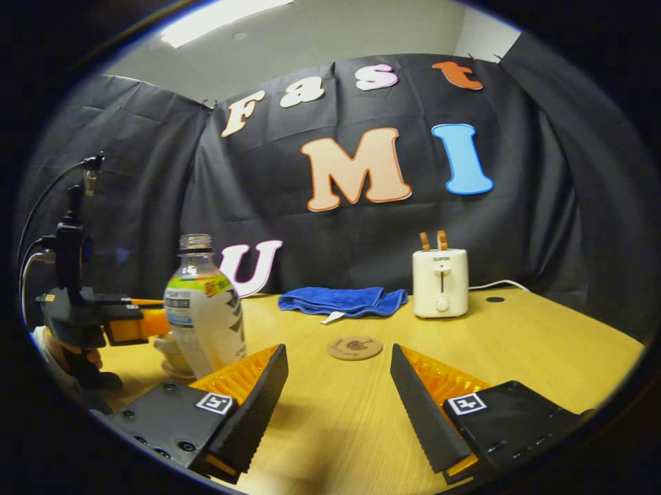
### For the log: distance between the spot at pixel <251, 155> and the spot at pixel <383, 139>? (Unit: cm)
~61.2 cm

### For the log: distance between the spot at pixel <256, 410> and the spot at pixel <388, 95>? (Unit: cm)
~105.0 cm

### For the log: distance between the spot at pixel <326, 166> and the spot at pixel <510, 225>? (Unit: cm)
~71.2 cm

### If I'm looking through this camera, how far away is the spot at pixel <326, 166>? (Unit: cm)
~80.6 cm

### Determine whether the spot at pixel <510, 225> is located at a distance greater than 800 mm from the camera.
No

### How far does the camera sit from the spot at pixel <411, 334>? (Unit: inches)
~15.1 in

